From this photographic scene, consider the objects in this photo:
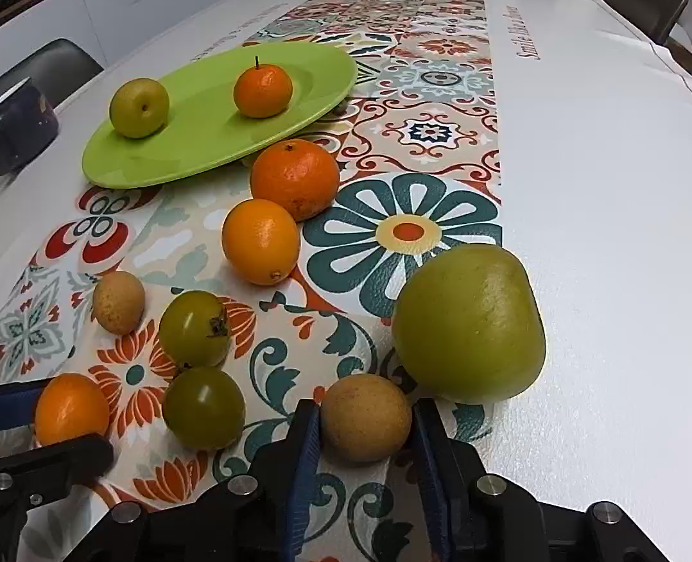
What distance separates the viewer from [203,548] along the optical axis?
5.6 centimetres

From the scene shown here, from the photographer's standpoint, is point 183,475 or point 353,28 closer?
point 183,475

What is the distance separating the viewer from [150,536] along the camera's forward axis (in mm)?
62

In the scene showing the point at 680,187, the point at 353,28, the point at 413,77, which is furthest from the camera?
the point at 353,28

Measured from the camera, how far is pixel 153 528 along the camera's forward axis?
0.07 meters

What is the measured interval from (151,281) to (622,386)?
8.41 inches

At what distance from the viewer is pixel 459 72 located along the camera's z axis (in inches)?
11.38

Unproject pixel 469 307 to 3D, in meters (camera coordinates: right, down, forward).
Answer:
(0.031, 0.007, 0.096)

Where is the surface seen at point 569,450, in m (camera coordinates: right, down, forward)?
(0.076, 0.057, 0.110)

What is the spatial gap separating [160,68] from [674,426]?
590 millimetres

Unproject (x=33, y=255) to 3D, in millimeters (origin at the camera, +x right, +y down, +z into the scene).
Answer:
(-222, -22, 216)

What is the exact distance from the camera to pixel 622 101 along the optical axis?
0.26 metres

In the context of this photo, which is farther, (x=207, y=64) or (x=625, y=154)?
(x=207, y=64)

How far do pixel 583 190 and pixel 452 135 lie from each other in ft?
0.28

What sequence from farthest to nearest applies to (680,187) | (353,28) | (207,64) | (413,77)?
1. (353,28)
2. (207,64)
3. (413,77)
4. (680,187)

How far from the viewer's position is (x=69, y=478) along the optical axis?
97mm

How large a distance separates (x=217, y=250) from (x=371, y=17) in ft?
1.37

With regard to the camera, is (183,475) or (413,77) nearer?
(183,475)

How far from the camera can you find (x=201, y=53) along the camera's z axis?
42.2 cm

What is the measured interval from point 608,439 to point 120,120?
1.130 ft

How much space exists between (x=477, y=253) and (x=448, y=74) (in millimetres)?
245

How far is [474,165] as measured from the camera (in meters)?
0.20

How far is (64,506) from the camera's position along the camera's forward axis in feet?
0.37
